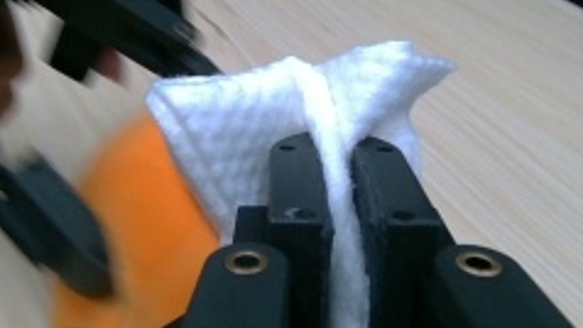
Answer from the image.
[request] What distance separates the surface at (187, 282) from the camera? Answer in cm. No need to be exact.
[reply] 11
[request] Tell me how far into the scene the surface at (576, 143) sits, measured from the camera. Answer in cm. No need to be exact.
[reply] 36
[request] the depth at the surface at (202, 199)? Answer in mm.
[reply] 109
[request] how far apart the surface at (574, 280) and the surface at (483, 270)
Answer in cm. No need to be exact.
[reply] 24
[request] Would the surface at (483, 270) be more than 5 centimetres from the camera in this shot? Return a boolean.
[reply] true
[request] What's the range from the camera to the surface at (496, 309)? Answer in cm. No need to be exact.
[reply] 6
